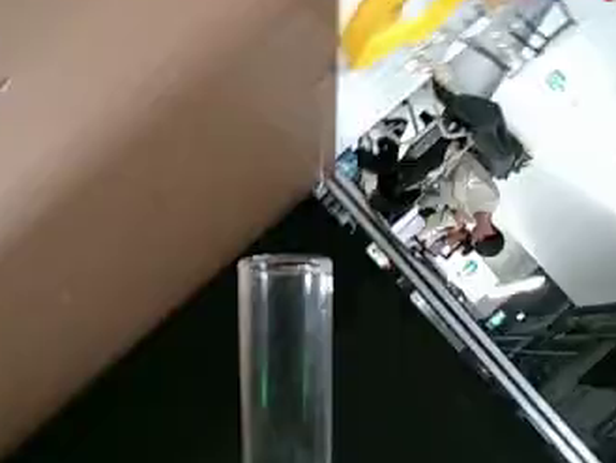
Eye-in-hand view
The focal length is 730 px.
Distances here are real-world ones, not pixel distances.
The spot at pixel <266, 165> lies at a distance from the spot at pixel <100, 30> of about fifty-seven centimetres.
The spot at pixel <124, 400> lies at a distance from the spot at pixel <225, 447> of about twenty-one centimetres.
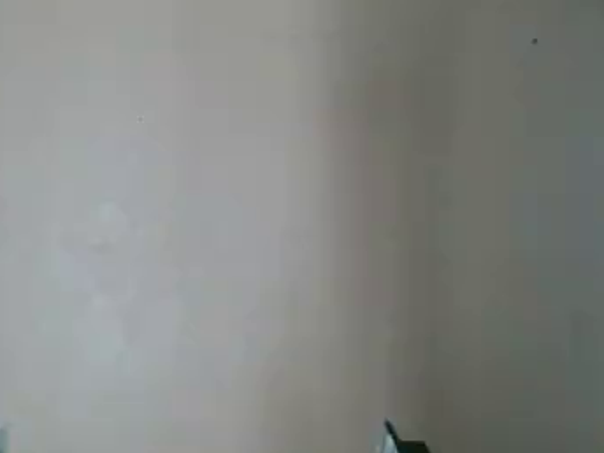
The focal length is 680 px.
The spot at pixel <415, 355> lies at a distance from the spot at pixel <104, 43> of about thirty-five centimetres.
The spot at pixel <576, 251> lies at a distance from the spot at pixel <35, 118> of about forty-three centimetres.
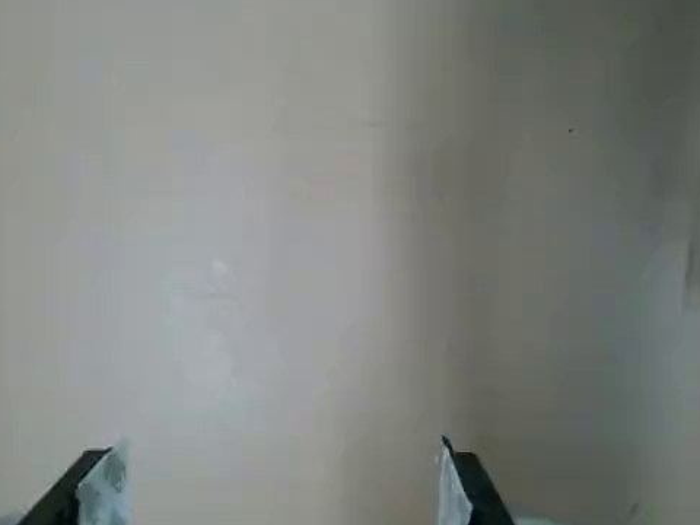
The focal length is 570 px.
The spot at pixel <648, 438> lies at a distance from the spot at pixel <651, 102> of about thirty-three centimetres.
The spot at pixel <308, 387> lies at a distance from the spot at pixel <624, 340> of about thirty-one centimetres.
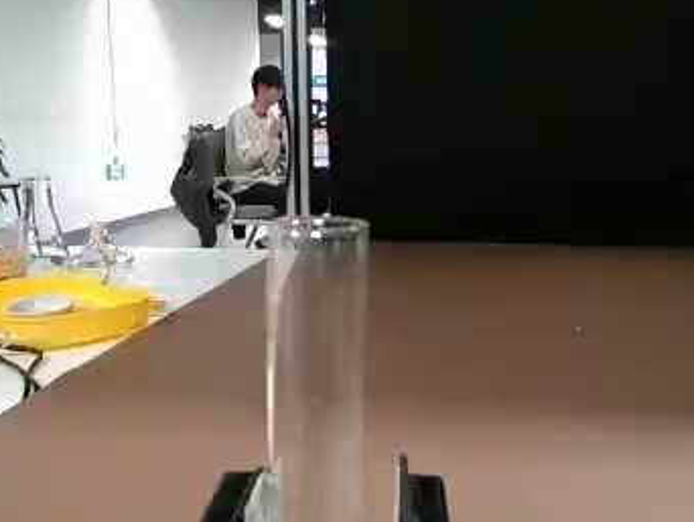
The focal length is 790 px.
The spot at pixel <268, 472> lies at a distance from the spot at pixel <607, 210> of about one hundred twenty-one centimetres.
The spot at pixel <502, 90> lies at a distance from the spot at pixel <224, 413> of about eighty-eight centimetres.
